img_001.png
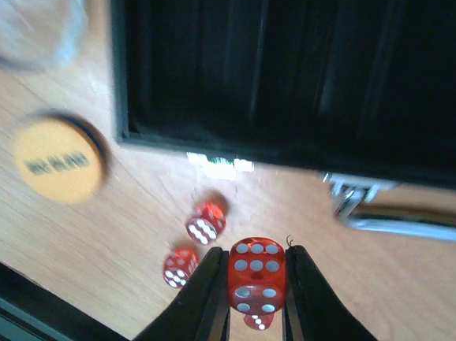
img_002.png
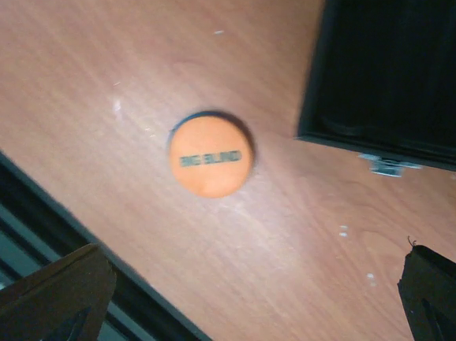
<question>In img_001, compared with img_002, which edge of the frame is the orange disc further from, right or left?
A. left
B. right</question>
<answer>B</answer>
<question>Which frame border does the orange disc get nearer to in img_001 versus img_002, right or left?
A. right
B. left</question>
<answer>B</answer>
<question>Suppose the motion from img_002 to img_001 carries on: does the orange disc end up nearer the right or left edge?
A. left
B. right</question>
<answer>A</answer>
